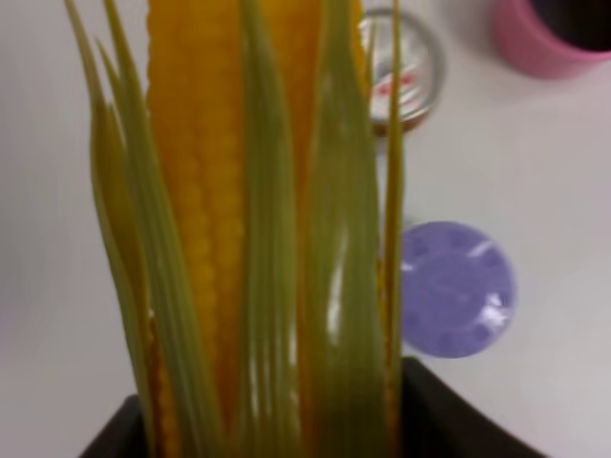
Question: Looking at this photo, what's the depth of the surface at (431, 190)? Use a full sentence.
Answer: From the lens, the surface at (431, 190) is about 32.6cm away.

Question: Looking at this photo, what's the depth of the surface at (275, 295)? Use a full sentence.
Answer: From the lens, the surface at (275, 295) is about 8.2cm away.

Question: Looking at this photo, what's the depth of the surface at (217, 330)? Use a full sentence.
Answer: From the lens, the surface at (217, 330) is about 8.5cm away.

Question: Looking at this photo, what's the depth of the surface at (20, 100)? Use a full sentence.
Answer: From the lens, the surface at (20, 100) is about 32.7cm away.

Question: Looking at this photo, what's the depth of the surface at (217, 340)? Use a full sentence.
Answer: From the lens, the surface at (217, 340) is about 8.5cm away.

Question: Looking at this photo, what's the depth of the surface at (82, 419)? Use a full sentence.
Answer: From the lens, the surface at (82, 419) is about 31.6cm away.

